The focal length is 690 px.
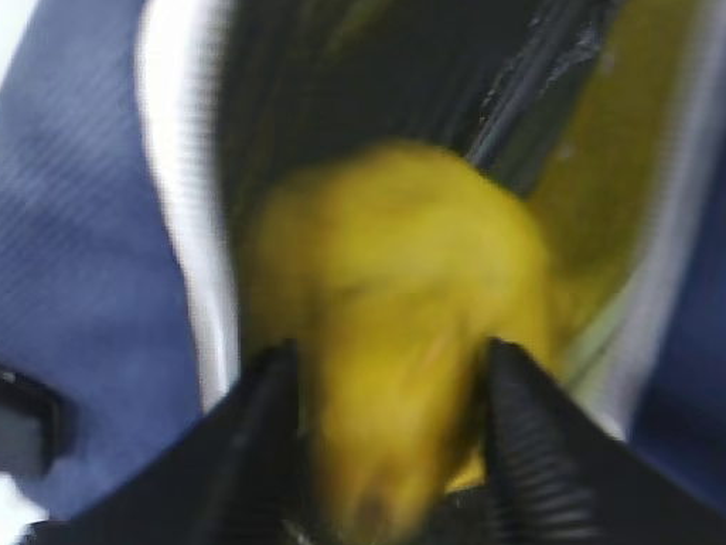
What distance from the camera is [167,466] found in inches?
3.27

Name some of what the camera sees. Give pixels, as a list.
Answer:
- banana (636,115)
- yellow pear (388,299)

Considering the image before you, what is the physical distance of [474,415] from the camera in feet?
0.386

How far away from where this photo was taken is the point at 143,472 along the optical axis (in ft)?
0.270

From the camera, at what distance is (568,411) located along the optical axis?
9.3 centimetres

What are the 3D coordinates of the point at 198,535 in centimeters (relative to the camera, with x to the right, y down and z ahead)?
(-1.6, 2.5, 6.9)

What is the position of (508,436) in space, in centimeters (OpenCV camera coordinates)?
(2.1, 2.3, 10.0)

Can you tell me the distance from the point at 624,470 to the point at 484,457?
4.1 centimetres

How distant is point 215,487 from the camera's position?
7.9 centimetres

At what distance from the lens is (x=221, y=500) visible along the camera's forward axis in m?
0.077

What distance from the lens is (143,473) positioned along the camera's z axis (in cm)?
8.2

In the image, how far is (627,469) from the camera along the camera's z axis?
0.080m
